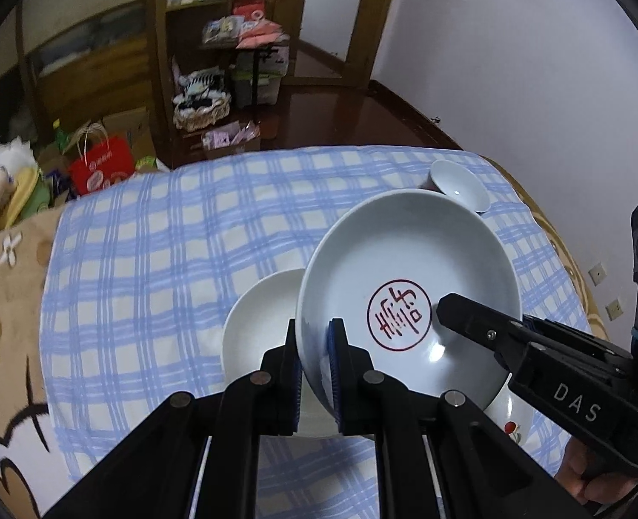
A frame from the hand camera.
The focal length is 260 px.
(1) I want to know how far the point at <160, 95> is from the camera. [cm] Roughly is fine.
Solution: 86 centimetres
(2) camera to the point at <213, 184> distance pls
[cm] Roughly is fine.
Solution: 33 centimetres
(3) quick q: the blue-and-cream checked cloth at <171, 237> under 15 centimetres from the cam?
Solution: no
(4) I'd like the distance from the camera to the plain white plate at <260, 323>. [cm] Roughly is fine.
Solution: 21 centimetres
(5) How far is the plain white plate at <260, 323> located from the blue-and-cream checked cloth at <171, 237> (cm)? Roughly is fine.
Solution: 17 centimetres
